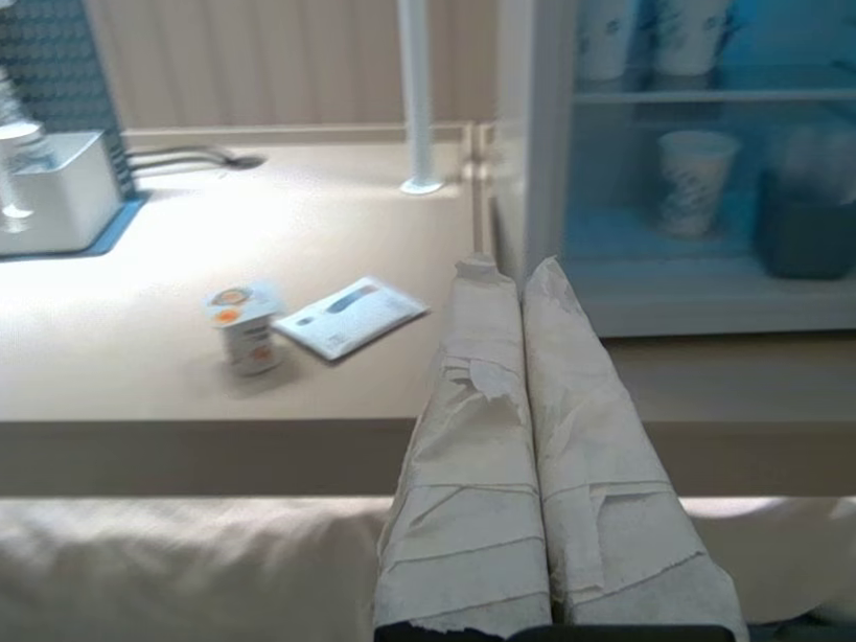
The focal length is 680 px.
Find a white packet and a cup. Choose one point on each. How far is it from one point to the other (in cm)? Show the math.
White packet: pixel (355, 315), depth ≈ 67.8 cm
Cup: pixel (686, 27), depth ≈ 61.7 cm
Offset across the image ≈ 40.6 cm
Depth offset = 67.8 - 61.7 = 6.1 cm
Straight-line distance = √(offset across the image² + depth offset²) = √(40.6² + 6.1²) = 41.1 cm
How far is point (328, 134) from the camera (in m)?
1.121
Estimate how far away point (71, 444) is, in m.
0.578
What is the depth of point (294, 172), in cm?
102.6
